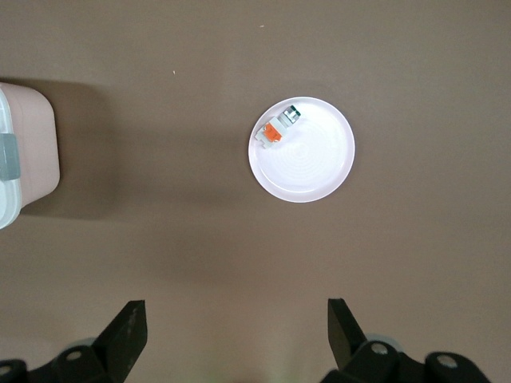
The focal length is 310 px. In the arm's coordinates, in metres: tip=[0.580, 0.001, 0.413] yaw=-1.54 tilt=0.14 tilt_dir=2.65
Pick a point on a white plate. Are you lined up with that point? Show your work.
White plate: at (309, 163)
Spot straight below the gripper: (265, 171)
Offset right in the image ≈ 0.079 m
Offset up in the image ≈ 0.013 m
Image right, in the arm's axes = (cos(yaw), sin(yaw)) = (cos(-1.54), sin(-1.54)) = (0.031, -1.000)
Image up, in the arm's axes = (-sin(yaw), cos(yaw)) = (1.000, 0.031)
Move = offset right · image right + offset up · image up = 0.079 · (0.031, -1.000) + 0.013 · (1.000, 0.031) = (0.015, -0.079) m
New position = tip + move = (0.580, 0.001) + (0.015, -0.079) = (0.595, -0.078) m
Distance to move = √(0.015² + (-0.079)²) = 0.080 m
Lined up (within 0.02 m)? 0.080 ≥ 0.02, so no
